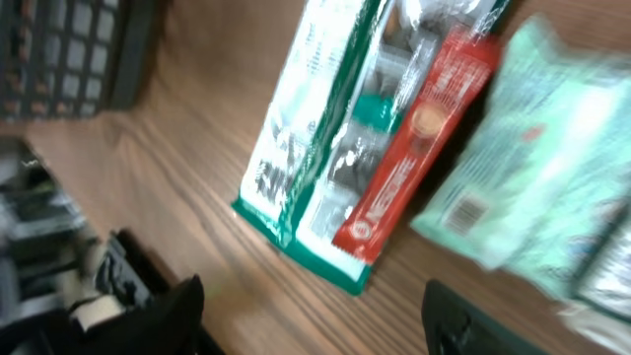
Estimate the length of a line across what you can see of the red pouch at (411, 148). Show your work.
Real size ≈ 15.2 cm
Endpoints: (347, 252), (480, 39)
Size in the image = √((480 - 347)² + (252 - 39)²) = 251 px
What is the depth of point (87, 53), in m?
0.328
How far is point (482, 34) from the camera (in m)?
0.182
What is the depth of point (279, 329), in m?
0.292
